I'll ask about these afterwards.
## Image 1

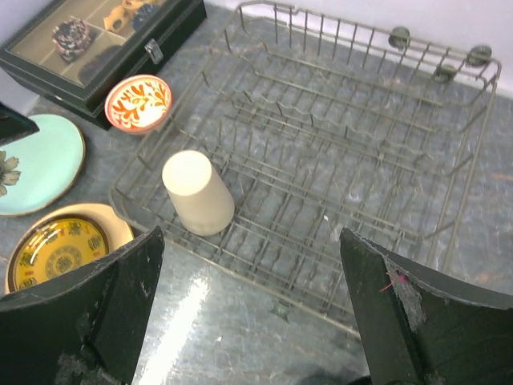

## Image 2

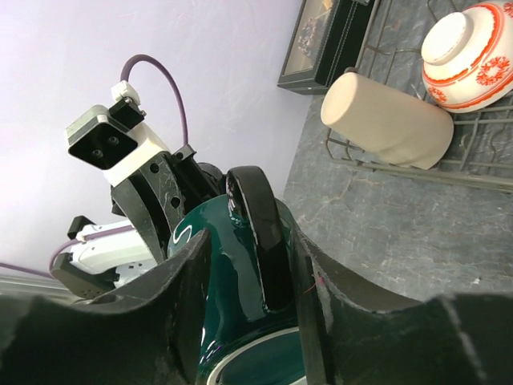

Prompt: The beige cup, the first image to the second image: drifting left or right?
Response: right

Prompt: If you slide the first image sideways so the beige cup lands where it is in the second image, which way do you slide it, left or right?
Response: right

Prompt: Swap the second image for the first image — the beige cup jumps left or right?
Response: left

